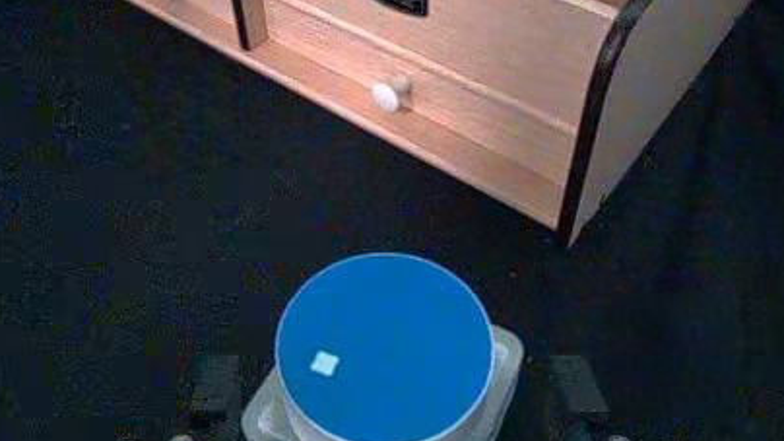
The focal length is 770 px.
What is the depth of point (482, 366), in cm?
18.0
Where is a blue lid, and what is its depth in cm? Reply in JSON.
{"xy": [383, 337], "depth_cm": 18.8}
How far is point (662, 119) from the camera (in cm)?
30.5
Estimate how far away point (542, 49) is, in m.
0.239
